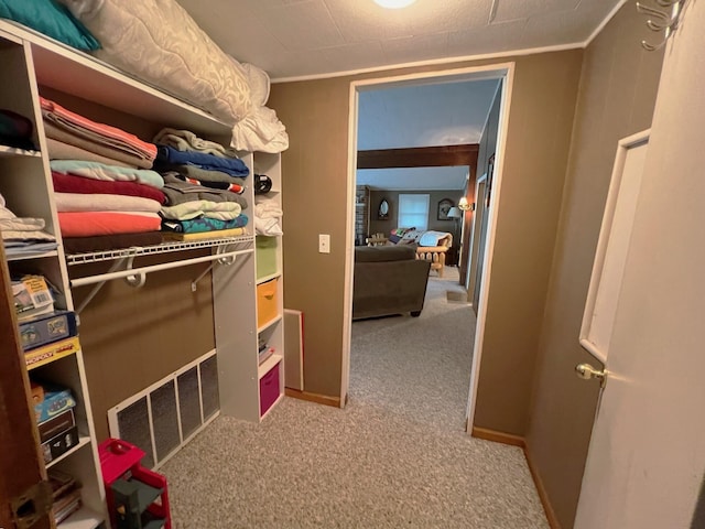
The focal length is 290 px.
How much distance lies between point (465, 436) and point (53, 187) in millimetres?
2217

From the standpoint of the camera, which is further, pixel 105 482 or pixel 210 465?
pixel 210 465

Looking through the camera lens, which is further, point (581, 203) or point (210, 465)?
point (210, 465)

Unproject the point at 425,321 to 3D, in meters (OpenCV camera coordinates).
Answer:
(0.93, 0.72, 3.74)

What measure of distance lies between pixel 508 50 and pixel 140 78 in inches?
62.6

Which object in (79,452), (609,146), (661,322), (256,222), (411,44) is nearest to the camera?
(661,322)

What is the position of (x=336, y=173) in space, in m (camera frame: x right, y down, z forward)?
(-0.10, -0.55, 1.77)

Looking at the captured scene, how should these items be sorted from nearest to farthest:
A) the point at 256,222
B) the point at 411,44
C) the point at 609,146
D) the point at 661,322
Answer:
1. the point at 661,322
2. the point at 609,146
3. the point at 411,44
4. the point at 256,222

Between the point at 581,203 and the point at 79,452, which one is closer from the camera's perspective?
the point at 79,452

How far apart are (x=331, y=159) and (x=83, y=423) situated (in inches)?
61.9

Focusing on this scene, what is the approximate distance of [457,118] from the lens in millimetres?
3695

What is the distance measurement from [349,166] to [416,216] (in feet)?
26.9

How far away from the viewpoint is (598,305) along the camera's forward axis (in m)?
1.12

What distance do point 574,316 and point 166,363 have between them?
1949mm

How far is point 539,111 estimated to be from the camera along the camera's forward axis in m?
1.44

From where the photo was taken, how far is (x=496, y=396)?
69.1 inches

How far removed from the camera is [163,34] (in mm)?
935

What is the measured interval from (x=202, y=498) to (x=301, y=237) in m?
1.43

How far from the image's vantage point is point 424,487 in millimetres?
1478

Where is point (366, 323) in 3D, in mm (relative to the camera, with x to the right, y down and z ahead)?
(171, 731, 3646)

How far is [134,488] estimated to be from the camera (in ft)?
3.35

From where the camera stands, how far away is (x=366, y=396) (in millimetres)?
2195

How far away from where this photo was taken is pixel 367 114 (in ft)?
11.7
